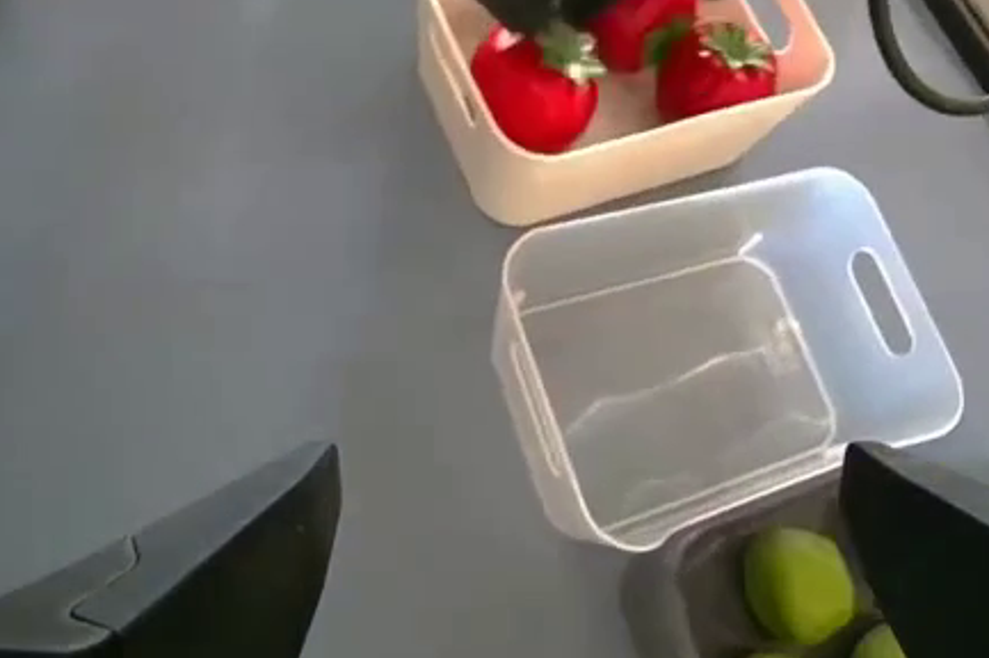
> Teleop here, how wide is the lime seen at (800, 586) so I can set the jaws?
Roughly 0.048 meters
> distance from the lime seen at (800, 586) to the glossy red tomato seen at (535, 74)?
Roughly 0.274 meters
